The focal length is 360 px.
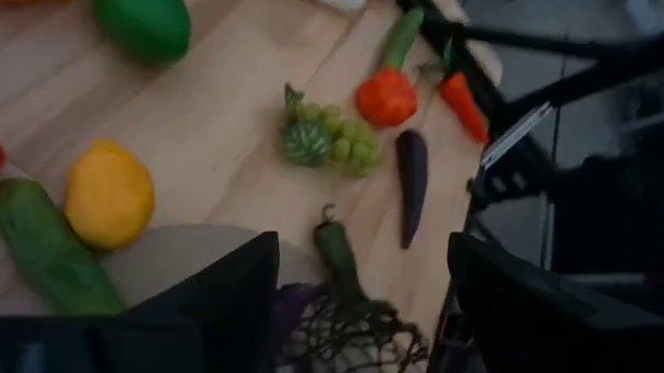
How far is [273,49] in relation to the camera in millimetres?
420

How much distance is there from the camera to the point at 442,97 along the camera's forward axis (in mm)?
618

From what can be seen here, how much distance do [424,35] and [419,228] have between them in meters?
0.352

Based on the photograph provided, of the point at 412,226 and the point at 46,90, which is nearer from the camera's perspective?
the point at 46,90

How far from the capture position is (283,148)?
373 millimetres

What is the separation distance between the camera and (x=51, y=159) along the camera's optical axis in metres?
0.269

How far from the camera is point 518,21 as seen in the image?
3373 millimetres

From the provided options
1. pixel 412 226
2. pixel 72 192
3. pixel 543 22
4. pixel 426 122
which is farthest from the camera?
pixel 543 22

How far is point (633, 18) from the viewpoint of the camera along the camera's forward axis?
537.0 cm

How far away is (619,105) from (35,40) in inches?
242.06

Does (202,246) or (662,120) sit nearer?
(202,246)

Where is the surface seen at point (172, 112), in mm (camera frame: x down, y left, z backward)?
(-69, 148, -332)

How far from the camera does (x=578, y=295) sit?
0.218ft

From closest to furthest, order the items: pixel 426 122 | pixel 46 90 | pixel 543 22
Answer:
pixel 46 90
pixel 426 122
pixel 543 22

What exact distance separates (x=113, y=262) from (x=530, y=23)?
14.079ft

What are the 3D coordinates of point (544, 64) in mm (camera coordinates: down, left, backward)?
(-1196, -2081, -3424)

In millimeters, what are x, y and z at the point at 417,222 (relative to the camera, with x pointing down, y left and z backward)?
(48, -115, -478)

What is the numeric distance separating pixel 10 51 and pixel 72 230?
150 millimetres

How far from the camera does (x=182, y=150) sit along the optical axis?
1.081ft

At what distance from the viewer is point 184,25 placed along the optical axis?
30.4 cm

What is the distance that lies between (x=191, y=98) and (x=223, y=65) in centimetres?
5.6

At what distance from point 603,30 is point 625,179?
231.20 inches

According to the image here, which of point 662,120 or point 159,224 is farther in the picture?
point 662,120
